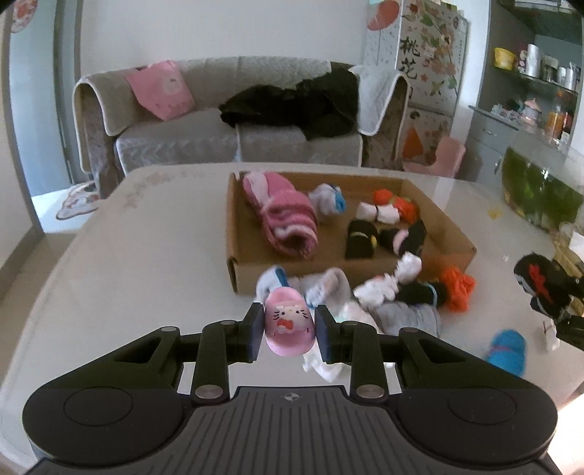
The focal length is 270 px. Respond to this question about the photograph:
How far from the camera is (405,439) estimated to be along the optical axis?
4.3 centimetres

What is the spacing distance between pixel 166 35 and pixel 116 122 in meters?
0.783

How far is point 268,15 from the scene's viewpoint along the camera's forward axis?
1246 mm

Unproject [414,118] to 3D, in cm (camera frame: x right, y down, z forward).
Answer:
(70.3, -76.6, 134.4)

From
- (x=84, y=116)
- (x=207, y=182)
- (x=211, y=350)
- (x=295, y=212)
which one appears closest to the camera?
(x=211, y=350)

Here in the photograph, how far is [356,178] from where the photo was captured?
0.468 metres

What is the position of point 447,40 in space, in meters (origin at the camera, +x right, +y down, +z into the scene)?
(0.890, -1.211, 1.028)

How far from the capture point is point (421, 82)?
1.204 meters

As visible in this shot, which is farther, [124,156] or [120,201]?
[124,156]

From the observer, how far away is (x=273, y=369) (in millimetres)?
228

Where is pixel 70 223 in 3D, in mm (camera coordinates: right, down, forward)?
(-1231, -157, 1156)

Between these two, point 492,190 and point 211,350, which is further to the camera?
point 492,190

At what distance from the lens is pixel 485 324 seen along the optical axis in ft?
0.905

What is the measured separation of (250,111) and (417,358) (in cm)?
123.3

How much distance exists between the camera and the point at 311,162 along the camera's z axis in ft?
3.934

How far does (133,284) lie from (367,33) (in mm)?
1977

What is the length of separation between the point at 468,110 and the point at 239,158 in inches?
53.04

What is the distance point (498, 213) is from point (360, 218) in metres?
0.425

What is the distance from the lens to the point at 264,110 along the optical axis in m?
1.125

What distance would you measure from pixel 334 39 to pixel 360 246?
69.80 inches

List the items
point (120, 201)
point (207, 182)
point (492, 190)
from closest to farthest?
point (120, 201) < point (207, 182) < point (492, 190)

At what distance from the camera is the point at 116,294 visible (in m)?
0.273

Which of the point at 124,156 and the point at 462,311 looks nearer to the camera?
the point at 462,311
